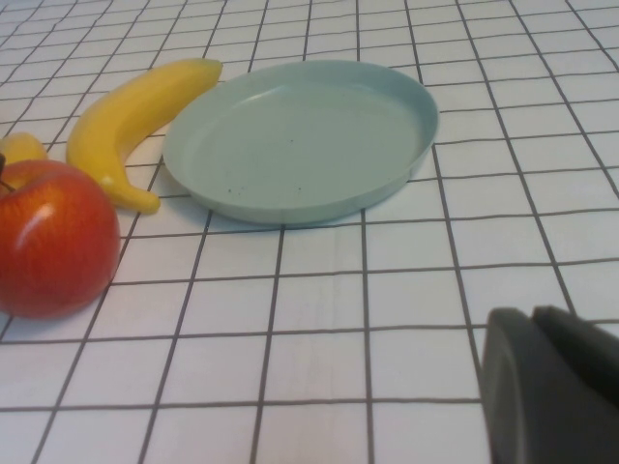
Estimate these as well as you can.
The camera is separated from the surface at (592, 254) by 11.9 inches.
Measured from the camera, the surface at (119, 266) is 13.5 inches away.
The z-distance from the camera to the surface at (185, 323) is 11.9 inches.
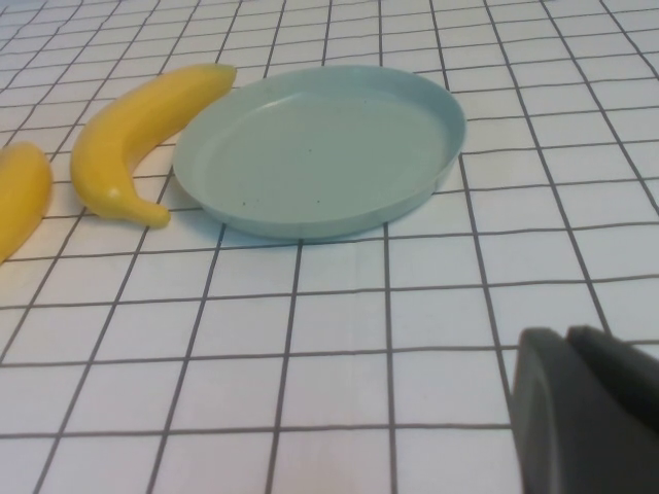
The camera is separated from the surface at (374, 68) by 18.0 inches.
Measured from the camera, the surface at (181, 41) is 23.0 inches away.
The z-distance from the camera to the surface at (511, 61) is 18.8 inches.
